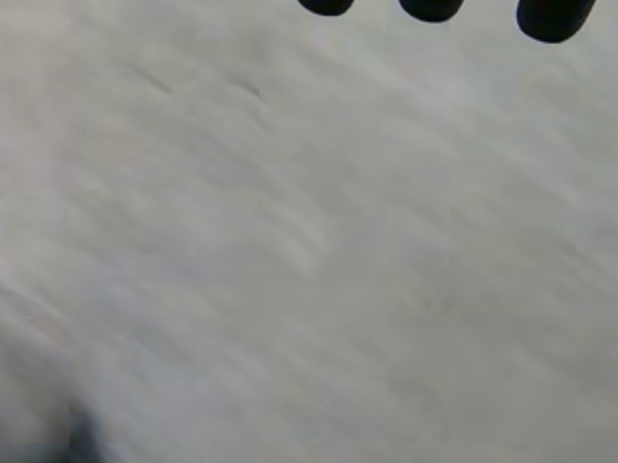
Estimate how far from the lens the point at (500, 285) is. 29 inches
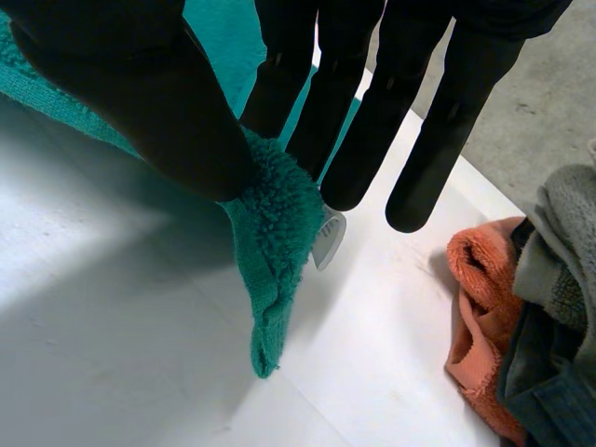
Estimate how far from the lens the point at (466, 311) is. 10 inches
